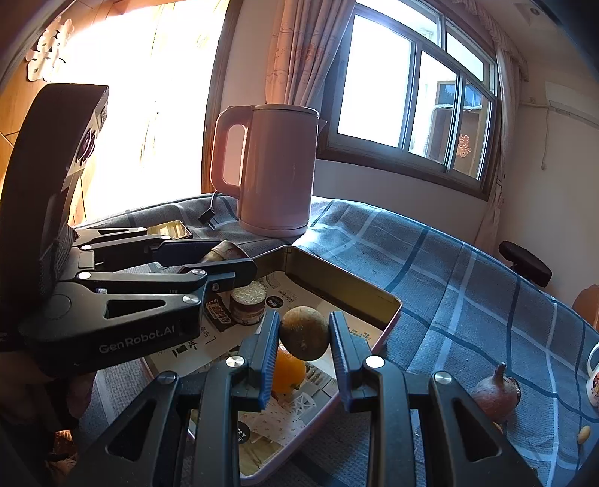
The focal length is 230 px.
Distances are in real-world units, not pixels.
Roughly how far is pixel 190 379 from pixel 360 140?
4.406 feet

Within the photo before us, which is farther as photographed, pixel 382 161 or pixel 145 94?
pixel 382 161

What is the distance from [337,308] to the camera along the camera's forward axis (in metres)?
0.250

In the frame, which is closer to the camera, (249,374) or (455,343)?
(249,374)

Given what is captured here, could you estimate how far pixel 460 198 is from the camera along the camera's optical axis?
154.9 cm

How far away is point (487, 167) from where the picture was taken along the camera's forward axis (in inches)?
59.99

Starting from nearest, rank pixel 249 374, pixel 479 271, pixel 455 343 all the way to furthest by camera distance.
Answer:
pixel 249 374, pixel 455 343, pixel 479 271

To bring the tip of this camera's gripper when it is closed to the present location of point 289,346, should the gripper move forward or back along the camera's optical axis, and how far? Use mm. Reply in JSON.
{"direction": "back", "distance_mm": 21}

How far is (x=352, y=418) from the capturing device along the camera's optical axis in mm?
139

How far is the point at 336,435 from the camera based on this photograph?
12.6 cm

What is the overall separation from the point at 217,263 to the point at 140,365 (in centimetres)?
12.0

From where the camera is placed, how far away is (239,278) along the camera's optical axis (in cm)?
14.0

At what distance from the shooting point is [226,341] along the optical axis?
0.189 m

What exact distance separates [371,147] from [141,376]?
1394 millimetres

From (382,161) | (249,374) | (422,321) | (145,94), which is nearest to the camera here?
(249,374)

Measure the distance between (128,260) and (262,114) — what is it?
1.011 feet

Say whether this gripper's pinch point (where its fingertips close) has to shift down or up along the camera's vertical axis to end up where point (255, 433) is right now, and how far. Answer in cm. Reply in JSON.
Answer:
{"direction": "down", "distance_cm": 8.2}

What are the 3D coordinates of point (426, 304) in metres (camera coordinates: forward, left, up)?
(0.278, -0.170, -0.063)

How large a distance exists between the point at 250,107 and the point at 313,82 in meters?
0.699

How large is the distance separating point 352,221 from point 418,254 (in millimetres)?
143

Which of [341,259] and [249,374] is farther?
[341,259]

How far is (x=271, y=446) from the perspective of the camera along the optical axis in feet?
0.370

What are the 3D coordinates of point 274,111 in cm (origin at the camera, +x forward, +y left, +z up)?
(30.8, 4.3, 23.2)

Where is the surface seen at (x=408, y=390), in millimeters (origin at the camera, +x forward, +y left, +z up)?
(63, -36, -45)

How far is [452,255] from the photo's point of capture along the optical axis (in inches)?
13.20

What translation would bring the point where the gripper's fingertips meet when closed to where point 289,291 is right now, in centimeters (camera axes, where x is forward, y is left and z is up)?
(13.6, 1.5, -0.2)

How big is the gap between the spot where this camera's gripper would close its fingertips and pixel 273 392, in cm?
7.4
